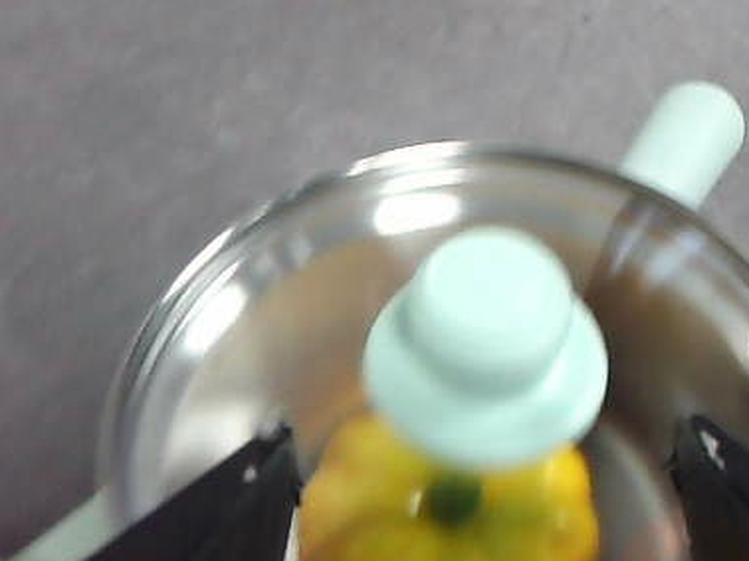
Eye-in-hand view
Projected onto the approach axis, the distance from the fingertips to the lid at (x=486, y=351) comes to 4.1 centimetres.
